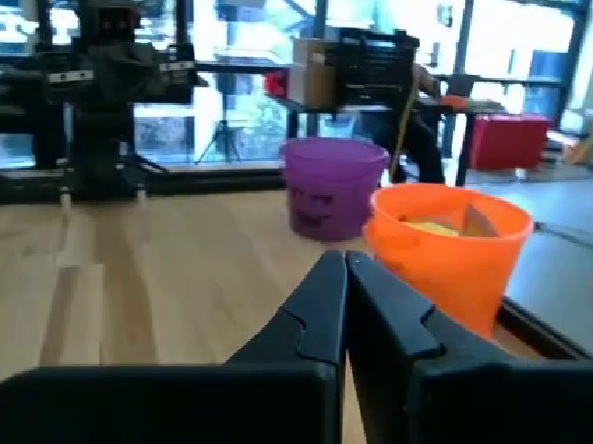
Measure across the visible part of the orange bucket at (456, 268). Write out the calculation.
Actual span: about 12.5 cm
Edges: (369, 220), (510, 275)
Apparent span = sqrt((510 - 369)^2 + (275 - 220)^2) = 151 px
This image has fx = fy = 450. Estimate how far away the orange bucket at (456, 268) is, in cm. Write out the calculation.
Depth = focal length * actual span / apparent span = 450 * 12.5 / 151 = 37.3 cm
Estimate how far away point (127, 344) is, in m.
0.380
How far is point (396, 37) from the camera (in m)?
2.465
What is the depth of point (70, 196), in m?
0.680
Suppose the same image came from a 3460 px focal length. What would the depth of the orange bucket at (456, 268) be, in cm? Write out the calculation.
Depth = focal length * actual span / apparent span = 3460 * 12.5 / 151 = 286.4 cm
